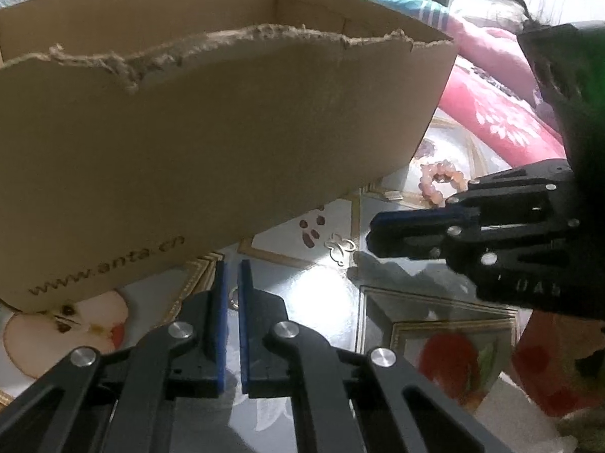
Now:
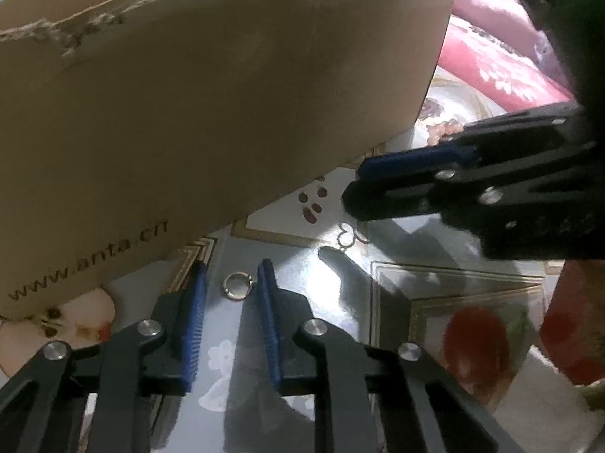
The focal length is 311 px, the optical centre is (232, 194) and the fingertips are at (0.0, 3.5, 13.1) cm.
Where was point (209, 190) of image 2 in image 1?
[225, 212]
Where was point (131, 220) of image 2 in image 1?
[153, 233]
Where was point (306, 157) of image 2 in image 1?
[310, 189]
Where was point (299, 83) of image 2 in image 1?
[314, 125]
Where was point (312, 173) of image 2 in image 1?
[314, 203]
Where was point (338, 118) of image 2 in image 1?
[343, 156]
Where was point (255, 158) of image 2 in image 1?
[269, 187]
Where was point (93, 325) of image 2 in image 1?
[106, 324]
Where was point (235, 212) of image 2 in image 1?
[244, 232]
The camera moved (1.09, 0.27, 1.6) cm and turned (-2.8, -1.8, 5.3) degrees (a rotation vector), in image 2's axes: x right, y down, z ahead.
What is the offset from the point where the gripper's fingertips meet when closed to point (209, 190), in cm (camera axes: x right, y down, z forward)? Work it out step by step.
Same point in image 1: (225, 212)
Lens distortion: small
Corrected for the turn = (225, 212) rotated by (2.8, 1.8, -5.3) degrees = (236, 197)
Parallax in x = 236 − 209 = 27 px
Pixels from centre = 236 − 232 = 4 px
Depth = (focal length × move right − pixels from centre × move ahead) ÷ parallax = (311 × 1.09 − 4 × 1.6) ÷ 27 = (338.99 − 6.4) ÷ 27 = 332.59 ÷ 27 = 12.3 cm
Right of the camera = (x − centre x) × depth ÷ focal length = (209 − 232) × 12.3 ÷ 311 = -0.9 cm
Down from the camera = (y − centre y) × depth ÷ focal length = (190 − 194) × 12.3 ÷ 311 = -0.2 cm
Offset = (right, down, depth) − fingertips = (-0.9, -0.2, 12.3) − (0.0, 3.5, 13.1) = (-0.9, -3.7, -0.8) cm
Between the fingers? no
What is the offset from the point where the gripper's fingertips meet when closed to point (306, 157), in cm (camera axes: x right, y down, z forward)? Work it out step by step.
Same point in image 1: (310, 189)
Lens distortion: small
Corrected for the turn = (310, 189) rotated by (2.8, 1.8, -5.3) degrees = (319, 166)
Parallax in x = 319 − 306 = 13 px
Pixels from centre = 319 − 232 = 87 px
Depth = (focal length × move right − pixels from centre × move ahead) ÷ parallax = (311 × 1.09 − 87 × 1.6) ÷ 13 = (338.99 − 139.2) ÷ 13 = 199.79 ÷ 13 = 15.4 cm
Right of the camera ≈ 3.8 cm
Down from the camera ≈ -1.9 cm
Offset = (right, down, depth) − fingertips = (3.8, -1.9, 15.4) − (0.0, 3.5, 13.1) = (3.8, -5.4, 2.3) cm
Between the fingers? no
